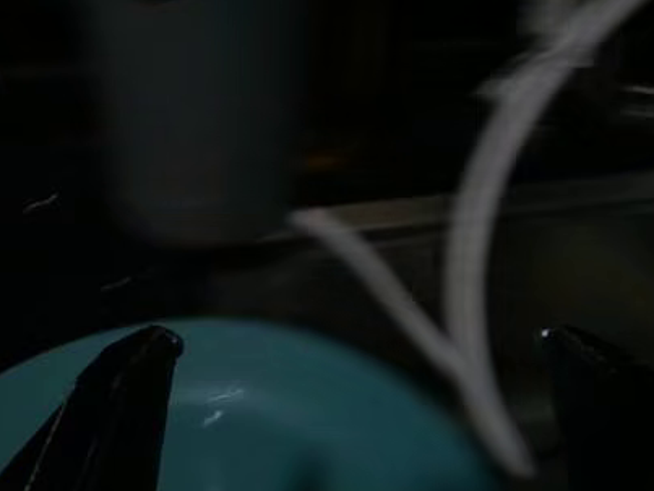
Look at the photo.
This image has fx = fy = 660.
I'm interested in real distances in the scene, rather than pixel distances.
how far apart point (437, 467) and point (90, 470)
17.9 centimeters
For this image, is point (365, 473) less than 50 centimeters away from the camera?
yes
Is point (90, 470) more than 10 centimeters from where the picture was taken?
no
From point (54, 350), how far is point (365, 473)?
12.8 centimeters
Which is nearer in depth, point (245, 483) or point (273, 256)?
point (245, 483)
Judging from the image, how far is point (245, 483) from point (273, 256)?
17.1 centimeters
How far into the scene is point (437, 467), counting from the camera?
23.0 centimeters
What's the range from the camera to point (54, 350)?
25.1 centimeters
